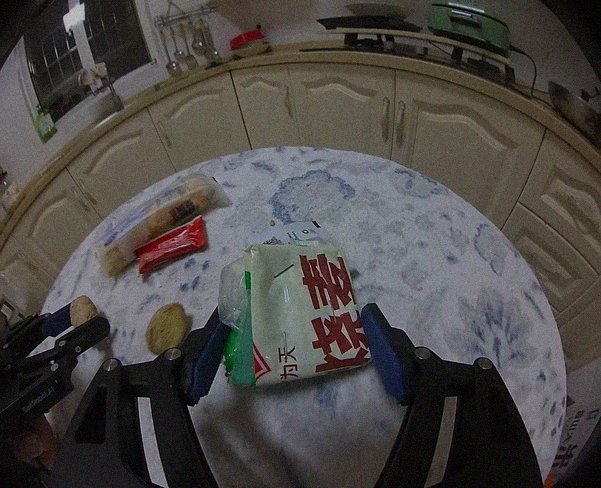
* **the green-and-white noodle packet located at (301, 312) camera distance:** 101 millimeters
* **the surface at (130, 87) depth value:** 895 millimeters
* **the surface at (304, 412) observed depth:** 98 millimeters
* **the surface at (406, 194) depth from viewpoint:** 184 millimeters
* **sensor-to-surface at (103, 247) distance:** 160 millimeters
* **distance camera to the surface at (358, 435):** 85 millimeters
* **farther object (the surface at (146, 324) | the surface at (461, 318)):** The surface at (146, 324)
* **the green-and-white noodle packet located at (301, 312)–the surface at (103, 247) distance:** 191 millimeters
